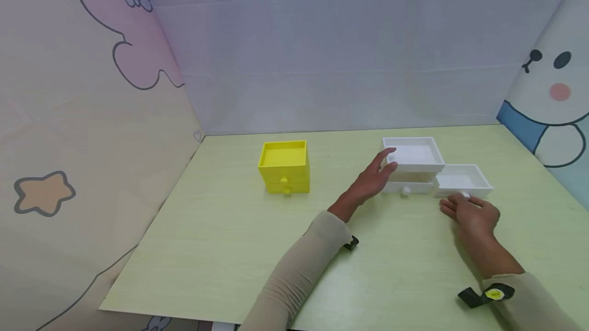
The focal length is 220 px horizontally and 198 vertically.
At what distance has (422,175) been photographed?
506 millimetres

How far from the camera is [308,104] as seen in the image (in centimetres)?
63.6

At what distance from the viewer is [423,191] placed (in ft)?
1.694

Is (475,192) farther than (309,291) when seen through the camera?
Yes

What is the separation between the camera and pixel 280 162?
0.511 m

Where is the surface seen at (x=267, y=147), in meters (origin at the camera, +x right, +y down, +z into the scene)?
(-0.071, -0.050, 0.557)

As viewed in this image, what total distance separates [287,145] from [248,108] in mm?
230

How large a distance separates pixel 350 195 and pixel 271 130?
15.48 inches

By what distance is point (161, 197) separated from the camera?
0.597m

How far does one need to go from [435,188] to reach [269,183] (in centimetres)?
39.3

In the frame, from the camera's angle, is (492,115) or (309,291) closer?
(309,291)

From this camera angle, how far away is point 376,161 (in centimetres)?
47.7

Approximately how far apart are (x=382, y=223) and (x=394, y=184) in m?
0.104

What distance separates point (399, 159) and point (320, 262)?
0.935ft

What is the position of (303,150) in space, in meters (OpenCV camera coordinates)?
(0.018, -0.040, 0.534)

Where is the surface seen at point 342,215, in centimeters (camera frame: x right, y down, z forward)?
(9.1, 10.8, 42.6)

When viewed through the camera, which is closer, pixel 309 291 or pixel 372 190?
pixel 309 291

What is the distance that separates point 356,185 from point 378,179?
43mm

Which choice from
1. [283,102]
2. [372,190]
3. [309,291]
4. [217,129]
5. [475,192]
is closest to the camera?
[309,291]

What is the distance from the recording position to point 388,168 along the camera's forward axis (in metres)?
0.454

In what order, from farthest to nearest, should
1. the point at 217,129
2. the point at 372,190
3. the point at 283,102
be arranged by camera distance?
the point at 217,129, the point at 283,102, the point at 372,190

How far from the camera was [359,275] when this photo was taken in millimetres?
424

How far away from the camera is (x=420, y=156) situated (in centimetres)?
47.6
